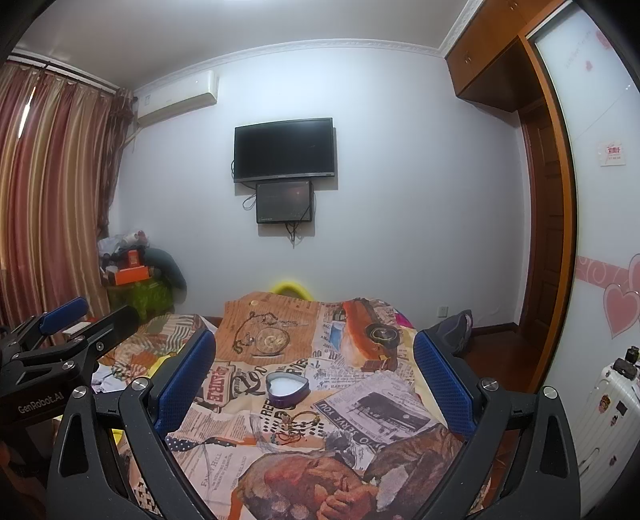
Give me the range from the camera to the spot at pixel x=506, y=309. (Unit: meters) Estimated at 1.68 metres.
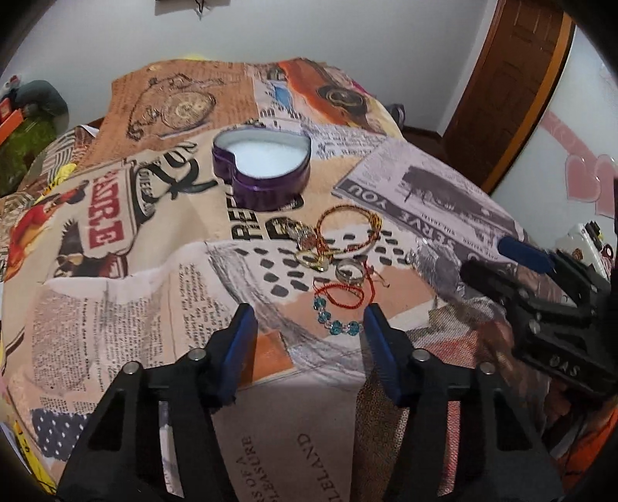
Give me the range from the camera to the spot at pixel x=238, y=316. (Unit: meters) Estimated at 0.10 metres.
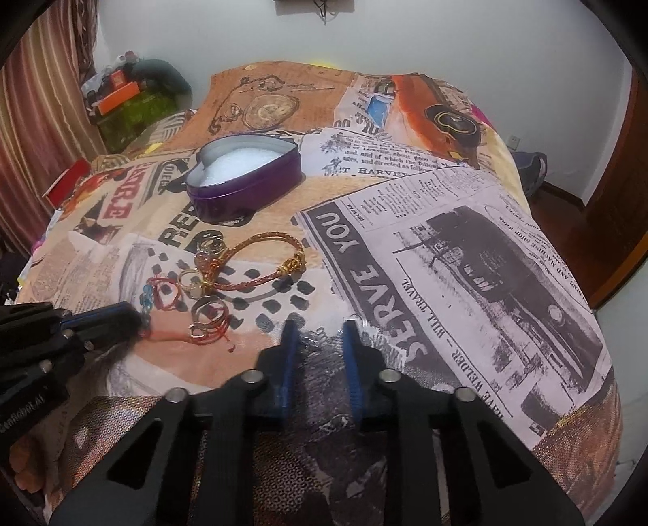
Give me the range from the camera to the spot at pixel x=482, y=444. (Unit: meters) Estimated at 0.04 metres.
